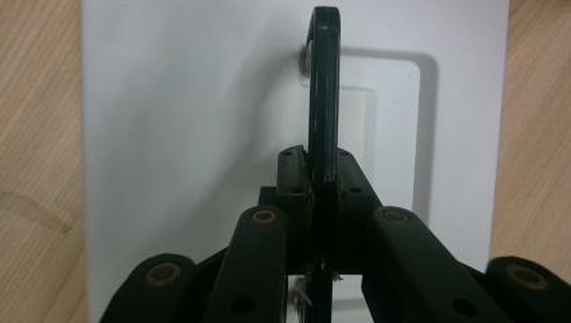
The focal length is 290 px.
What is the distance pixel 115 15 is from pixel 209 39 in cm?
4.4

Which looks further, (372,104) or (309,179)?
(372,104)

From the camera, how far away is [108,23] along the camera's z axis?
0.134m

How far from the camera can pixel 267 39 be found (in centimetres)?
14.2

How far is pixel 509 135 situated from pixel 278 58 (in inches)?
5.23

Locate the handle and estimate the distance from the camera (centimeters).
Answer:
[323, 101], 7.9 centimeters

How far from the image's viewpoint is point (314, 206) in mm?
82

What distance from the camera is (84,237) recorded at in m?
0.141

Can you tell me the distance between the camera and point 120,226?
0.465 feet

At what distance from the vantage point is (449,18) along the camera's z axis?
0.493ft

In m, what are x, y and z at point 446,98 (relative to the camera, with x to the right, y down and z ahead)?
(0.085, -0.033, 0.154)

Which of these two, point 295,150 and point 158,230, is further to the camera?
point 158,230

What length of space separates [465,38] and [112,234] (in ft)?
0.673

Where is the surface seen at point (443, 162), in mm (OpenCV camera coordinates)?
(85, 0, 156)

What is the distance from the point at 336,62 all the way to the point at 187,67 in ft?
0.286

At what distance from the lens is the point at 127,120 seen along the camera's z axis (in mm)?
138

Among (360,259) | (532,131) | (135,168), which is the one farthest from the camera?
(532,131)

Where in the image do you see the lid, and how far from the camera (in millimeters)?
(204,101), 141 millimeters

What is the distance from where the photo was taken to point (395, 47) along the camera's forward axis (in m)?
0.148
